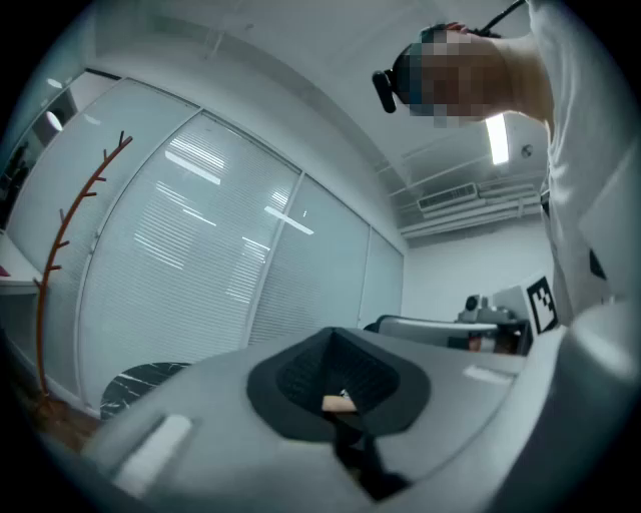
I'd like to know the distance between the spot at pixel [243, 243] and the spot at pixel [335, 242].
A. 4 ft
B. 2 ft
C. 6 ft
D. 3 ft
D.
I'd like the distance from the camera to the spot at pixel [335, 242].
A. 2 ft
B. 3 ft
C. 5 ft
C.
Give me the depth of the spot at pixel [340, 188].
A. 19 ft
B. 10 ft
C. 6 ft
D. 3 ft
C.
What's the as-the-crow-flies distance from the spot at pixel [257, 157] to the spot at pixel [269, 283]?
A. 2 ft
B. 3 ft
B.
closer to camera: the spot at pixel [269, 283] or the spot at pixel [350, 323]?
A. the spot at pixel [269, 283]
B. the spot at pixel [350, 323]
A.
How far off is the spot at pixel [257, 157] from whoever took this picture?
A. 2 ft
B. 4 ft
B.
